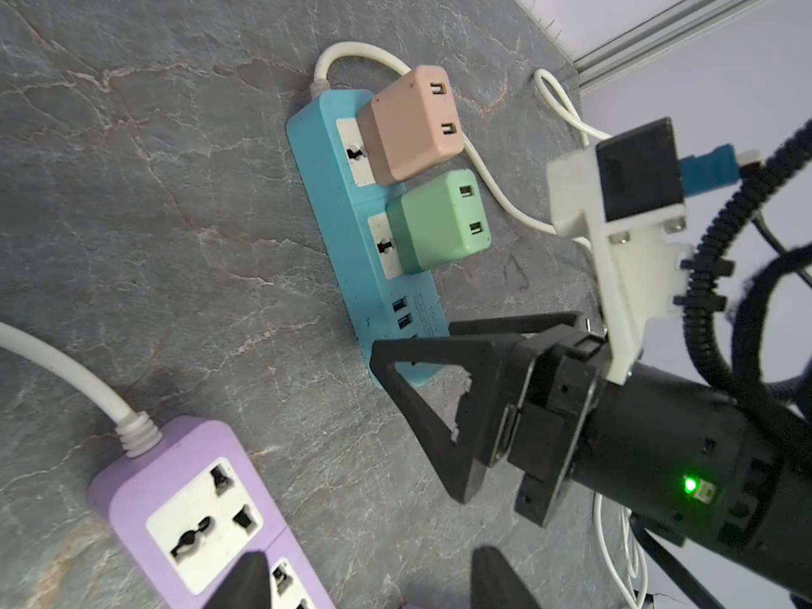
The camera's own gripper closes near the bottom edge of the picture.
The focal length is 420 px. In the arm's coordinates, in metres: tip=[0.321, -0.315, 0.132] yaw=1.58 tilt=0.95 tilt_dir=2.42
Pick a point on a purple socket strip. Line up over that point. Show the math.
Purple socket strip: pixel (210, 524)
Where the gripper would land: (200, 518)
Error right in the picture ≈ 0.005 m
Error up in the picture ≈ -0.003 m
Picture right, in the arm's axes = (cos(yaw), sin(yaw)) = (cos(1.58), sin(1.58)) = (-0.009, 1.000)
Picture up, in the arm's axes = (-sin(yaw), cos(yaw)) = (-1.000, -0.009)
Move = error right * picture right + error up * picture up = 0.005 * (-0.009, 1.000) + (-0.003) * (-1.000, -0.009) = (0.003, 0.005) m
Target = tip + move = (0.321, -0.315) + (0.003, 0.005) = (0.324, -0.310) m
Distance to move = sqrt(0.003^2 + 0.005^2) = 0.006 m
Lined up before the move (within 0.02 m)? 0.006 < 0.02, so yes
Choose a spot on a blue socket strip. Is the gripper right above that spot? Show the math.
Blue socket strip: pixel (328, 183)
Where the gripper would land: (200, 518)
Error right in the picture ≈ 0.063 m
Error up in the picture ≈ 0.151 m
Picture right, in the arm's axes = (cos(yaw), sin(yaw)) = (cos(1.58), sin(1.58)) = (-0.009, 1.000)
Picture up, in the arm's axes = (-sin(yaw), cos(yaw)) = (-1.000, -0.009)
Move = error right * picture right + error up * picture up = 0.063 * (-0.009, 1.000) + 0.151 * (-1.000, -0.009) = (-0.152, 0.062) m
Target = tip + move = (0.321, -0.315) + (-0.152, 0.062) = (0.169, -0.253) m
Distance to move = sqrt((-0.152)^2 + 0.062^2) = 0.164 m
Lined up (within 0.02 m)? 0.164 >= 0.02, so no
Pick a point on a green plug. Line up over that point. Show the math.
Green plug: pixel (436, 222)
Where the gripper would land: (200, 518)
Error right in the picture ≈ 0.099 m
Error up in the picture ≈ 0.126 m
Picture right, in the arm's axes = (cos(yaw), sin(yaw)) = (cos(1.58), sin(1.58)) = (-0.009, 1.000)
Picture up, in the arm's axes = (-sin(yaw), cos(yaw)) = (-1.000, -0.009)
Move = error right * picture right + error up * picture up = 0.099 * (-0.009, 1.000) + 0.126 * (-1.000, -0.009) = (-0.127, 0.098) m
Target = tip + move = (0.321, -0.315) + (-0.127, 0.098) = (0.194, -0.217) m
Distance to move = sqrt((-0.127)^2 + 0.098^2) = 0.160 m
Lined up before the move (within 0.02 m)? 0.160 >= 0.02, so no
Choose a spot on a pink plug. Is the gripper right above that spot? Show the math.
Pink plug: pixel (412, 123)
Where the gripper would land: (200, 518)
Error right in the picture ≈ 0.078 m
Error up in the picture ≈ 0.166 m
Picture right, in the arm's axes = (cos(yaw), sin(yaw)) = (cos(1.58), sin(1.58)) = (-0.009, 1.000)
Picture up, in the arm's axes = (-sin(yaw), cos(yaw)) = (-1.000, -0.009)
Move = error right * picture right + error up * picture up = 0.078 * (-0.009, 1.000) + 0.166 * (-1.000, -0.009) = (-0.167, 0.077) m
Target = tip + move = (0.321, -0.315) + (-0.167, 0.077) = (0.154, -0.238) m
Distance to move = sqrt((-0.167)^2 + 0.077^2) = 0.184 m
Lined up (within 0.02 m)? 0.184 >= 0.02, so no
